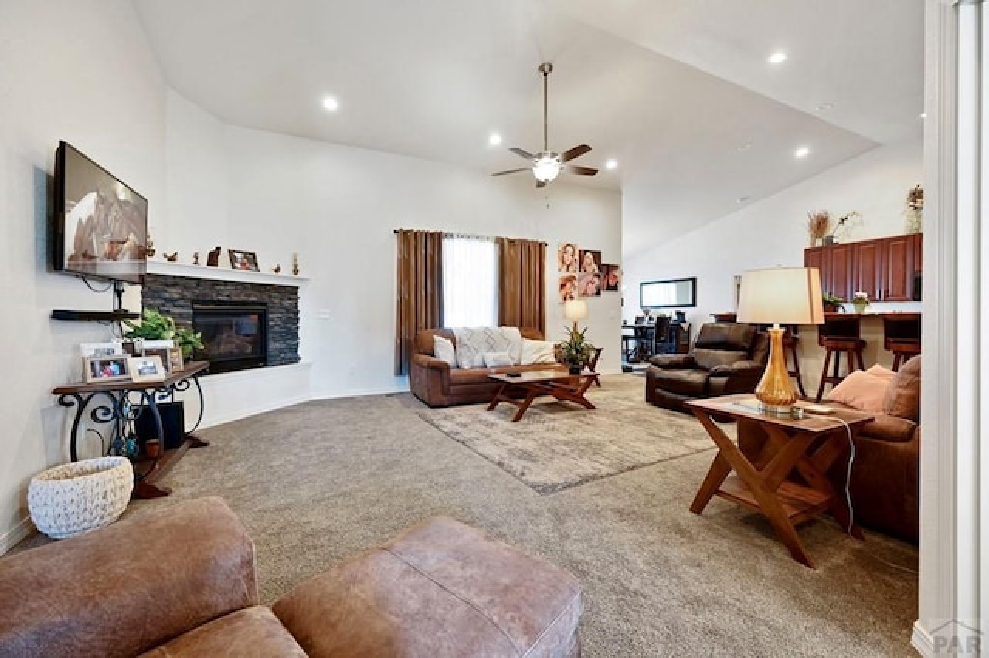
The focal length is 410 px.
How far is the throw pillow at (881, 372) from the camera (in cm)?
268.9
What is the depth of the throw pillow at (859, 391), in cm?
248.8
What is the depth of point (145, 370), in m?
2.633
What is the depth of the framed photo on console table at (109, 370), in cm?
249.8
